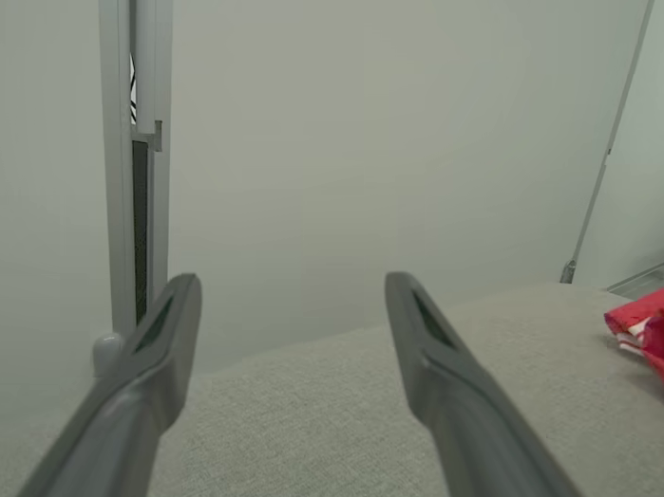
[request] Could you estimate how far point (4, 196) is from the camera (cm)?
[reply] Depth: 45.5 centimeters.
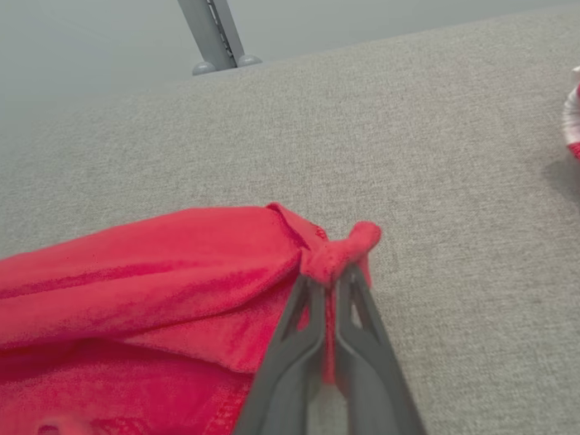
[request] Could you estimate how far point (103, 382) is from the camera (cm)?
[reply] Depth: 13.2 centimeters.
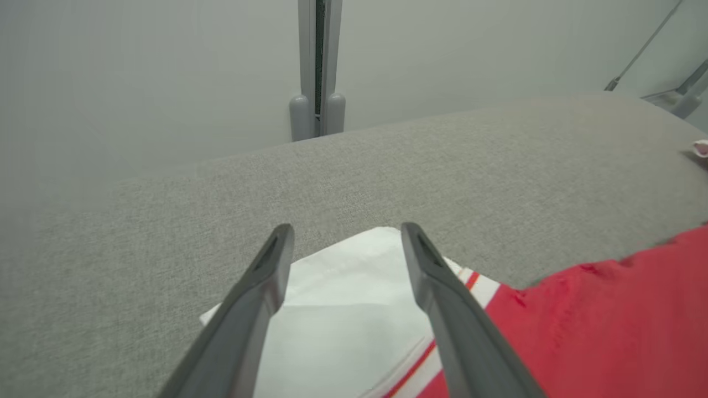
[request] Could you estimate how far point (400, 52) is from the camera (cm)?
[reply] Depth: 53.9 centimeters.
